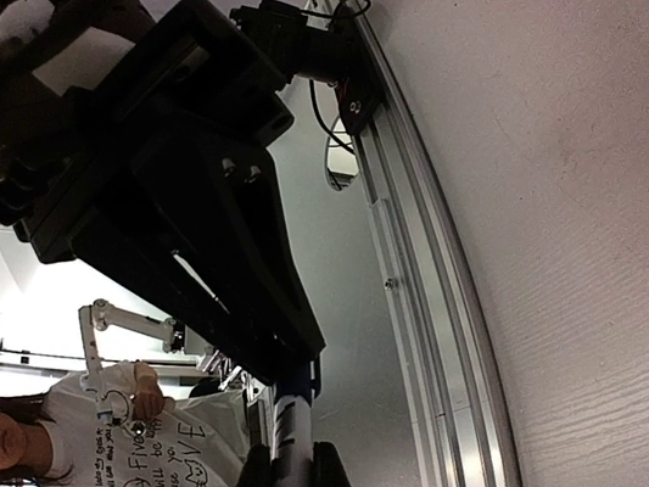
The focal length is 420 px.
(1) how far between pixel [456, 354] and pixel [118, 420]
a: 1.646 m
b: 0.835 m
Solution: b
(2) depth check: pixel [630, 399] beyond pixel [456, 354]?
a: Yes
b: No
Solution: b
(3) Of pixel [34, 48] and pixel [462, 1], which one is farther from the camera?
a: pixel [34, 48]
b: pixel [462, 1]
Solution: b
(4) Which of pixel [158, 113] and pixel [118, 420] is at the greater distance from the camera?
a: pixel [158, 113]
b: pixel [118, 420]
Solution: b
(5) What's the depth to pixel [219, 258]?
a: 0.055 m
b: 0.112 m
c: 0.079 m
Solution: b
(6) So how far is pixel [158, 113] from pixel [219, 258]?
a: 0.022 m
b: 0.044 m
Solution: b
